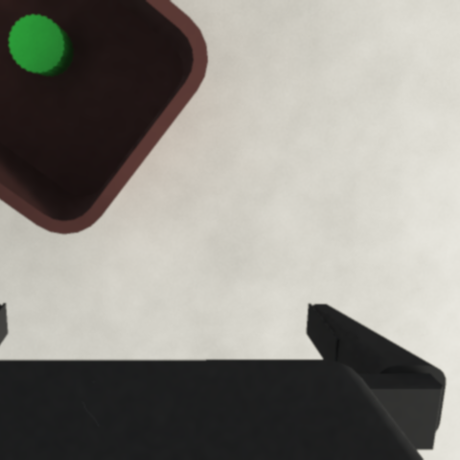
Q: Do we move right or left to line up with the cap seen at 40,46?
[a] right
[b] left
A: [b]
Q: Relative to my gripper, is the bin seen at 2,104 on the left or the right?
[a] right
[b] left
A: [b]
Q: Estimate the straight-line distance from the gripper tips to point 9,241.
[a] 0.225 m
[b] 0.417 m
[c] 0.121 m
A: [c]
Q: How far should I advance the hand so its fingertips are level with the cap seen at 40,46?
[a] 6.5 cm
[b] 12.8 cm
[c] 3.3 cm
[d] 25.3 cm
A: [a]
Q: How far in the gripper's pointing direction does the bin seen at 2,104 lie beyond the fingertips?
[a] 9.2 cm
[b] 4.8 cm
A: [a]
